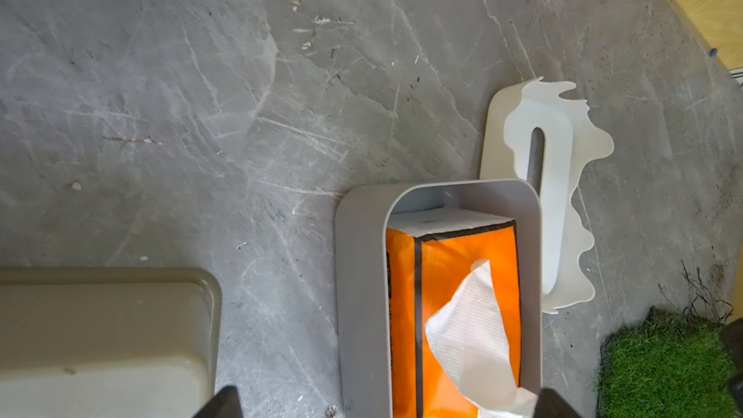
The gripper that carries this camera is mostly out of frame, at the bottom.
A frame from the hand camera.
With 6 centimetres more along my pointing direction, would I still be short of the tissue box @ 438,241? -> Yep
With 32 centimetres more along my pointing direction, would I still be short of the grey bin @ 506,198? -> Nope
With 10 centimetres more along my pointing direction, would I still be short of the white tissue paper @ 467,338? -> Nope
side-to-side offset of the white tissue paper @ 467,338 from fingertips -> It's 45 millimetres to the right.
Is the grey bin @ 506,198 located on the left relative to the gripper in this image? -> Nope
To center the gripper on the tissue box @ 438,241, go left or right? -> That's right.
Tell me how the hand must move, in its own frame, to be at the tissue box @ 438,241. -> You'd move 34 millimetres to the right, 27 millimetres down and 119 millimetres forward.
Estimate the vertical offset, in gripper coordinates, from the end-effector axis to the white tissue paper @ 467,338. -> The gripper should go 56 millimetres down.
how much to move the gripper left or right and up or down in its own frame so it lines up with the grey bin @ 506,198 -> The alignment correction needed for the grey bin @ 506,198 in the gripper frame is 89 millimetres to the right and 24 millimetres down.
